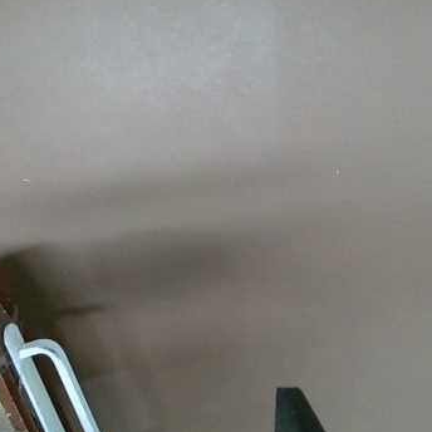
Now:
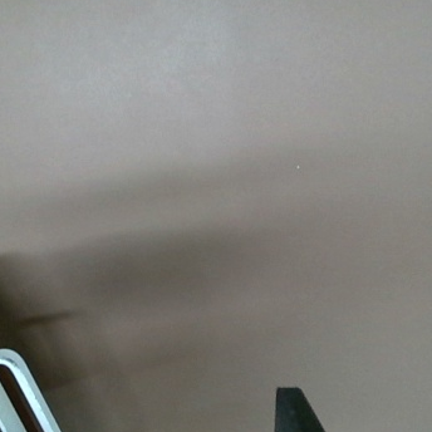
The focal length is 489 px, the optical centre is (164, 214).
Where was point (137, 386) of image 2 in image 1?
[162, 383]
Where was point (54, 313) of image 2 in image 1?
[85, 306]
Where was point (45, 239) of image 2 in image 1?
[80, 231]
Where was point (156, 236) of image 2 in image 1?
[191, 234]
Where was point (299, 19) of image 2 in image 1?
[348, 23]
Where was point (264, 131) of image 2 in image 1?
[306, 133]
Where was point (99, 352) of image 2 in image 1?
[127, 347]
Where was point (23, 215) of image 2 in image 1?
[59, 206]
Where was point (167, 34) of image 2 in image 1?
[216, 32]
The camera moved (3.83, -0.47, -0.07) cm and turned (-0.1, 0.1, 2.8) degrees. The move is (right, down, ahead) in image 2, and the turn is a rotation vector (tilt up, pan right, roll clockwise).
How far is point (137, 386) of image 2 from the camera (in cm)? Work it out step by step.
Same point in image 1: (162, 383)
Lens distortion: small
Without the rotation = (162, 383) rotated by (0.1, -0.1, -2.8) degrees = (169, 382)
Shift in x = 169 − 137 = 32 px
Pixels from centre = 169 − 164 = 5 px
Depth = (focal length × move right − pixels from centre × move ahead) / shift = (489 × 3.83 − 5 × (-0.07)) / 32 = (1872.87 − (-0.35)) / 32 = 1873.22 / 32 = 58.5 cm
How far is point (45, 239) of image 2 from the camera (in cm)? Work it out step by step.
Same point in image 1: (80, 231)
Lens distortion: small
Without the rotation = (80, 231) rotated by (0.1, -0.1, -2.8) degrees = (80, 234)
Shift in x = 80 − 45 = 35 px
Pixels from centre = 80 − 164 = -84 px
Depth = (focal length × move right − pixels from centre × move ahead) / shift = (489 × 3.83 − (-84) × (-0.07)) / 35 = (1872.87 − 5.88) / 35 = 1866.99 / 35 = 53.3 cm
